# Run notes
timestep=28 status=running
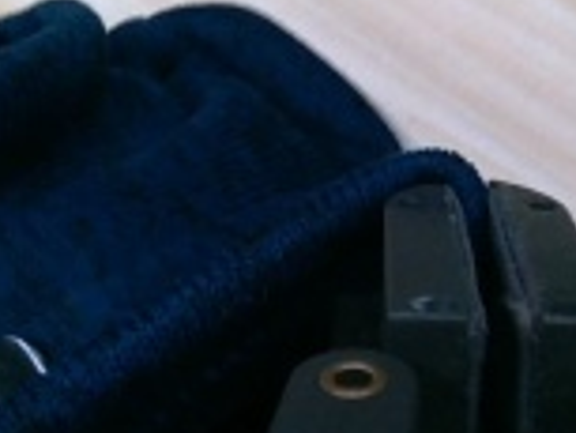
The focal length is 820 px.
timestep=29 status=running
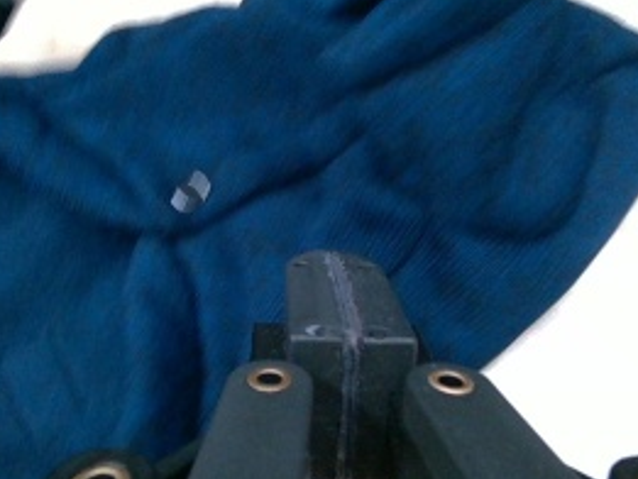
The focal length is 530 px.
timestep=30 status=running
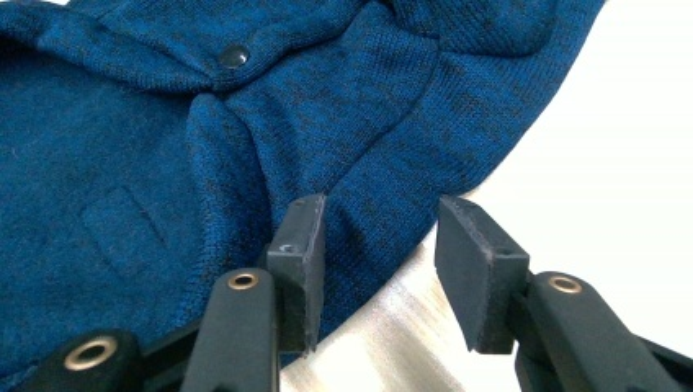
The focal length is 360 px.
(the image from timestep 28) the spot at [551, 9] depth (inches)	9.1
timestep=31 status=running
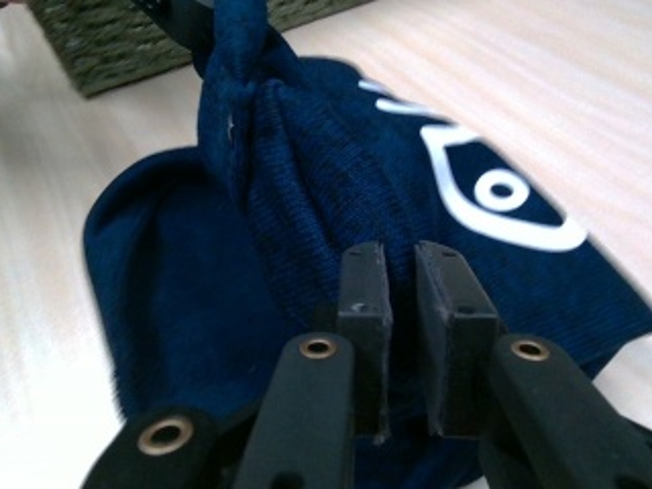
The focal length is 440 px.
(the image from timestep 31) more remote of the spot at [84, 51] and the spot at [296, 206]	spot at [84, 51]
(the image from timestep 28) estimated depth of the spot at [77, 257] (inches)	7.4
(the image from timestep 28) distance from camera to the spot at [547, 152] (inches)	8.3
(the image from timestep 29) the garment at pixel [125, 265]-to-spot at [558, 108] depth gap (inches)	1.3
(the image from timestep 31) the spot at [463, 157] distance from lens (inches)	6.9
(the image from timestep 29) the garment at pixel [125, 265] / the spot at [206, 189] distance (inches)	1.6
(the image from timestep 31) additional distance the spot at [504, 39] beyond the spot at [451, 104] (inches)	1.8
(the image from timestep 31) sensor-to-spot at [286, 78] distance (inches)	5.9
